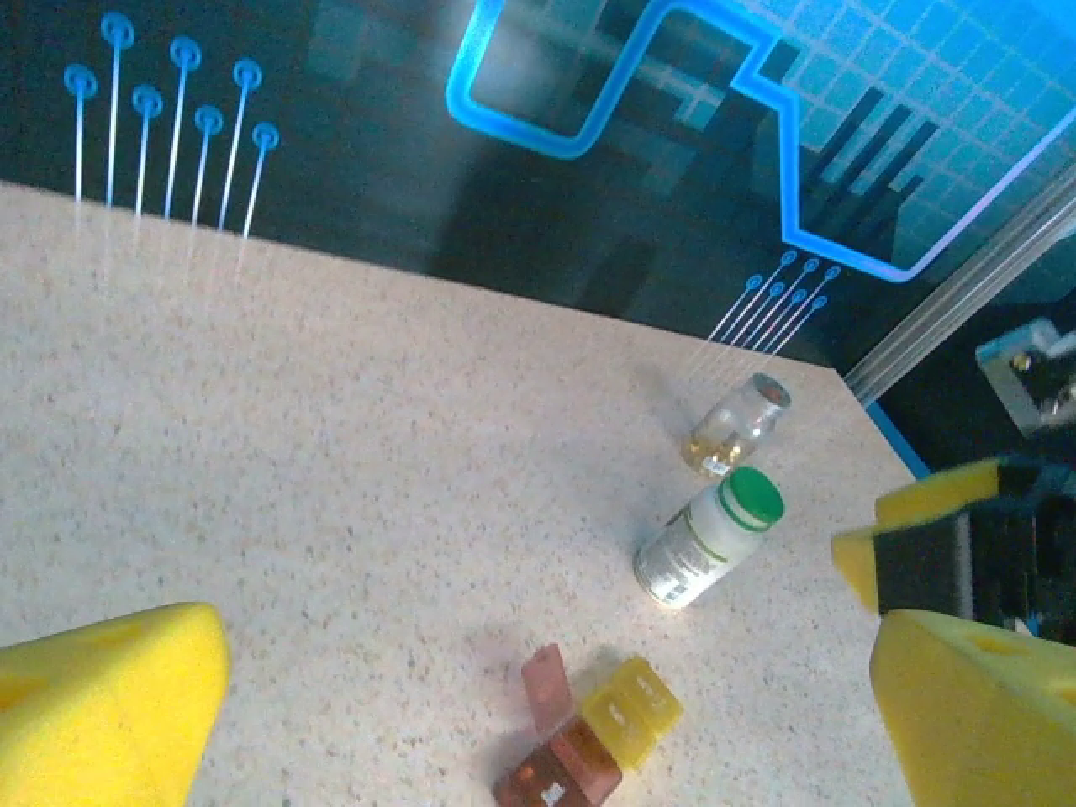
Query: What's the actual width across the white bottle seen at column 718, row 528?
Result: 46 millimetres
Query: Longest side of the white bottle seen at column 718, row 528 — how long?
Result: 112 millimetres
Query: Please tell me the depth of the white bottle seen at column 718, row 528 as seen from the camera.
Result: 405 millimetres
